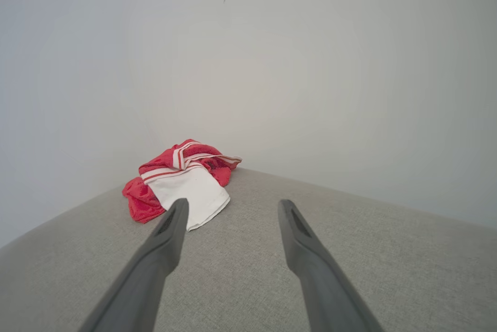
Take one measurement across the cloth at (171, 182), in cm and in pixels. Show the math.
Actual size: about 14.9 cm
Endpoints: (139, 172), (229, 200)
Size in pixels = sqrt((229 - 139)^2 + (200 - 172)^2) = 94 px
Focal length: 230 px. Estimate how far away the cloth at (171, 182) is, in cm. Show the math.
Depth = focal length * actual size / size in pixels = 230 * 14.9 / 94 = 36.5 cm
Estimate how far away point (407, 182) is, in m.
0.444
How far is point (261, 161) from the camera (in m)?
0.639
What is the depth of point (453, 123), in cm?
36.6
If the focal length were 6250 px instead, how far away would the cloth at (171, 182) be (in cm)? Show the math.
Depth = focal length * actual size / size in pixels = 6250 * 14.9 / 94 = 990.7 cm
